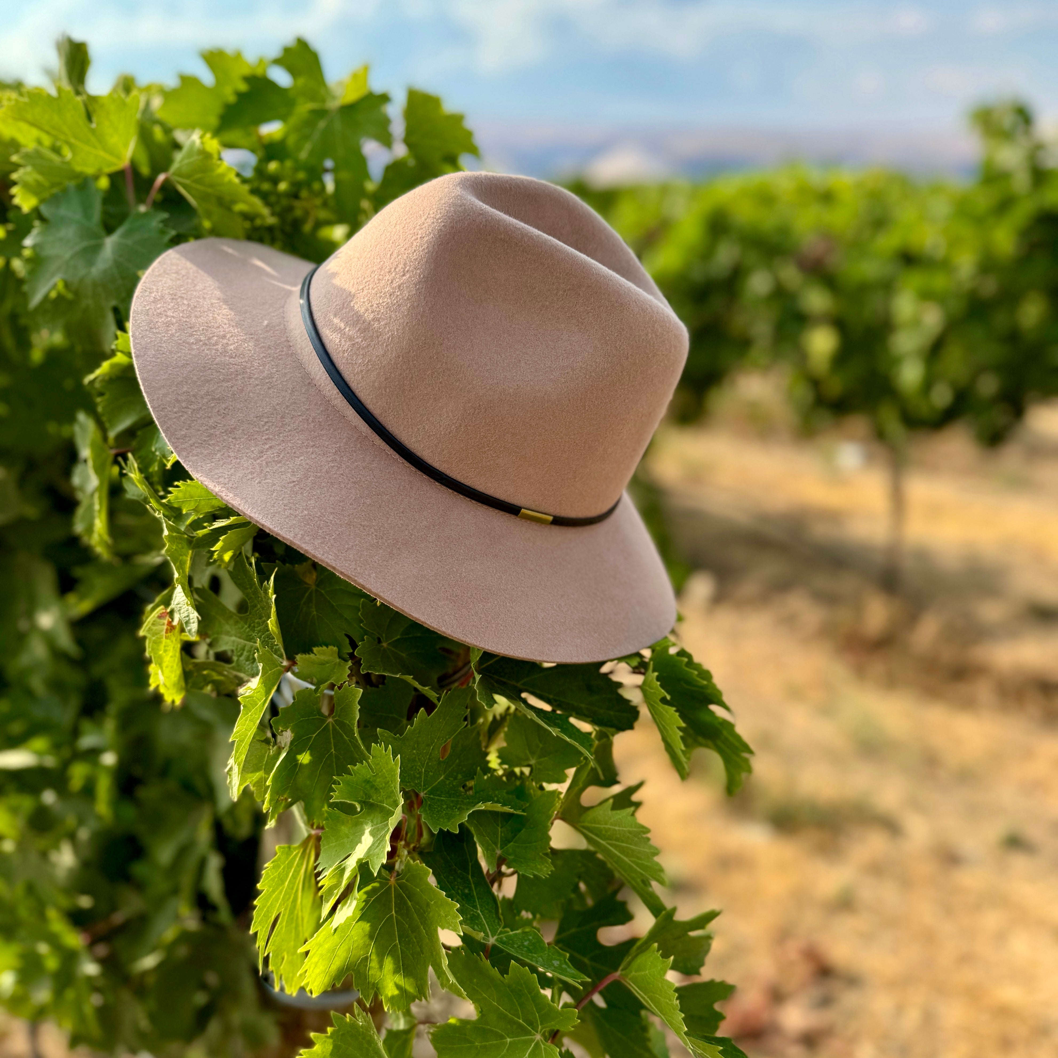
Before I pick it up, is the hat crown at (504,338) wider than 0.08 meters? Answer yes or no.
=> Yes
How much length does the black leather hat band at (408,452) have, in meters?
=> 0.203 meters
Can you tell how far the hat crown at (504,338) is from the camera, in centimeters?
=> 78.7 centimeters
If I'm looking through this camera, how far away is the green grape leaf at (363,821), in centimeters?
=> 70.1 centimeters
